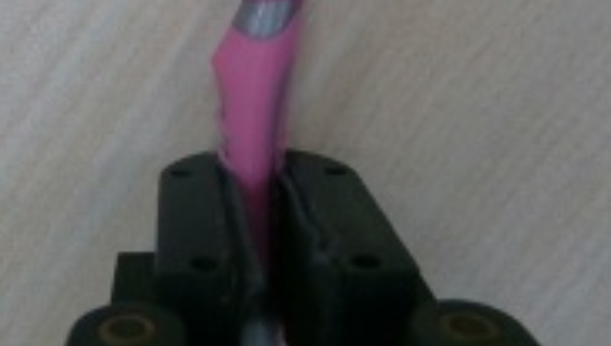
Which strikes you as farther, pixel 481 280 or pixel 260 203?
pixel 481 280

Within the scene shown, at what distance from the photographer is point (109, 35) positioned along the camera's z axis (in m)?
0.103

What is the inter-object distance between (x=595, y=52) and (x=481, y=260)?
34mm

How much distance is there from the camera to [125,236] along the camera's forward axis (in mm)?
108

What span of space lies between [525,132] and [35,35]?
0.240ft

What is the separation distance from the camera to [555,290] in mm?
117

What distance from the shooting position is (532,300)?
117mm

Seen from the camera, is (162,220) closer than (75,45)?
Yes

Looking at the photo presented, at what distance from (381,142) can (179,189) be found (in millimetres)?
37

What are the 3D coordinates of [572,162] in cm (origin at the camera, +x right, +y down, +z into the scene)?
(3.9, -0.2, 11.4)

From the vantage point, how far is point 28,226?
106 mm

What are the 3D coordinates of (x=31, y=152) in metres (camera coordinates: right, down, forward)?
(-0.041, -0.003, 0.104)

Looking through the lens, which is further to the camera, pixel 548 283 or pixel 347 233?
pixel 548 283

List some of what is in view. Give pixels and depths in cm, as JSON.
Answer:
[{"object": "toothbrush", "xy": [250, 85], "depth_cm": 8.7}]

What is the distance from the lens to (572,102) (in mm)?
113

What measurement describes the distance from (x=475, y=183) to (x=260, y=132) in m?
0.039

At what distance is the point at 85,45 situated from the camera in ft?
0.336

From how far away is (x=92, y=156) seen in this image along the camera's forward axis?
10.5 cm
